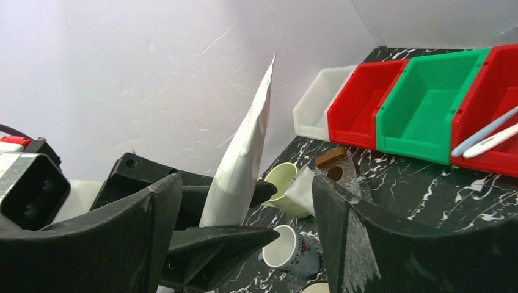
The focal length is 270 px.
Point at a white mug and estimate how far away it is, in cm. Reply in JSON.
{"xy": [284, 248], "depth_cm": 43.9}
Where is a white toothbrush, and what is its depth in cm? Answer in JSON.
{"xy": [495, 140], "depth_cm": 33.9}
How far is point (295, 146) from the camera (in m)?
0.706
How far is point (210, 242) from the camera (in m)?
0.169
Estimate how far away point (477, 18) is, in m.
0.471
